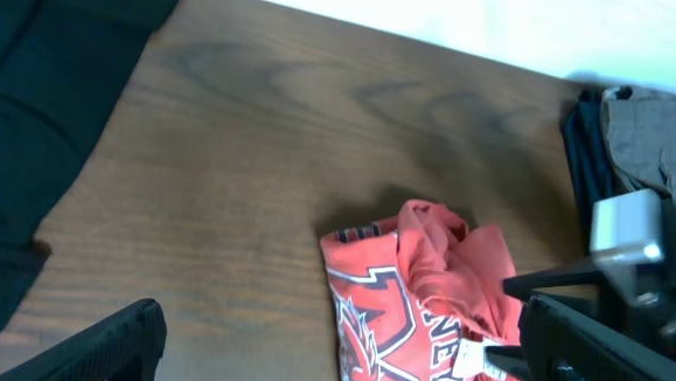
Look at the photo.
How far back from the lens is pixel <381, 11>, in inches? 17.7 in.
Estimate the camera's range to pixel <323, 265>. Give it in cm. 36.8 cm.
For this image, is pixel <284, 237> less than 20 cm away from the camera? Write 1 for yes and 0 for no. 0
